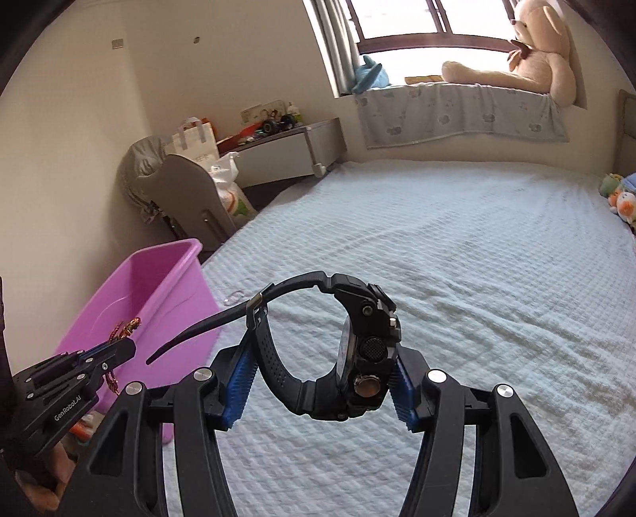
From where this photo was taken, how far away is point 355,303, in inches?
3.5 in from the camera.
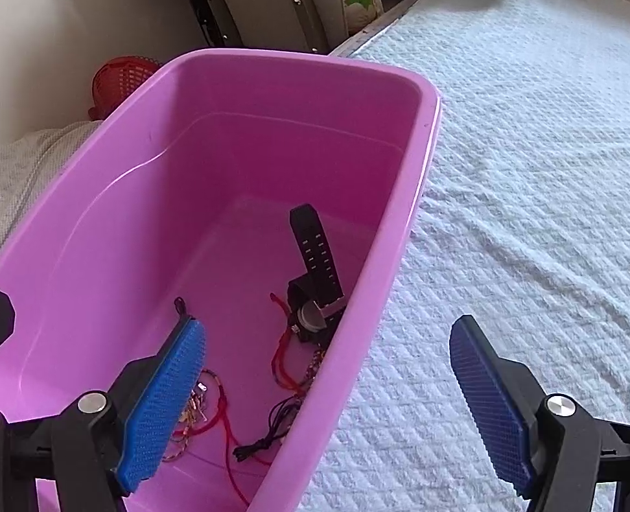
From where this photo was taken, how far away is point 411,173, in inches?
8.5 in from the camera.
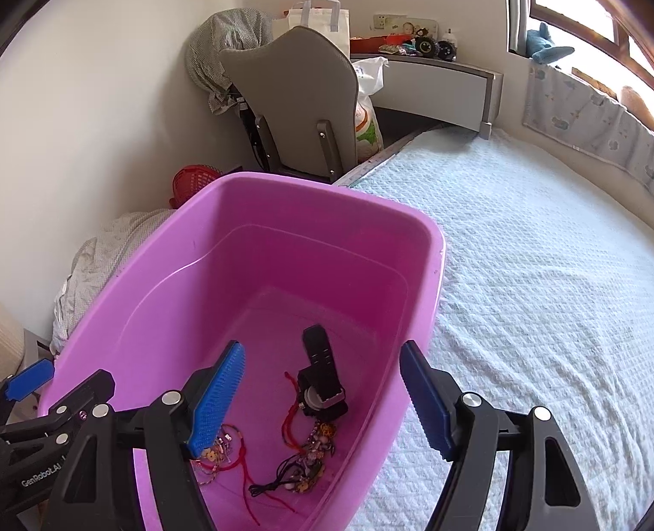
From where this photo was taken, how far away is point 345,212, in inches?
9.6 in from the camera.
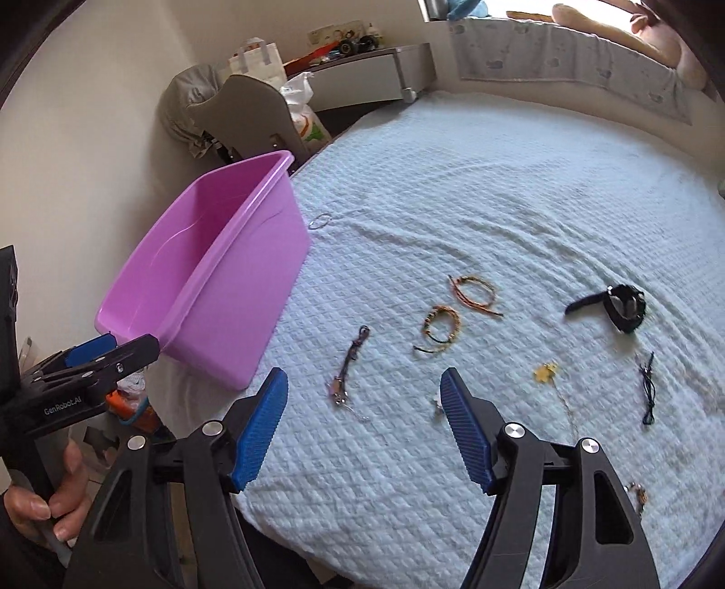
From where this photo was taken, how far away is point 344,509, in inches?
9.7 in from the camera.
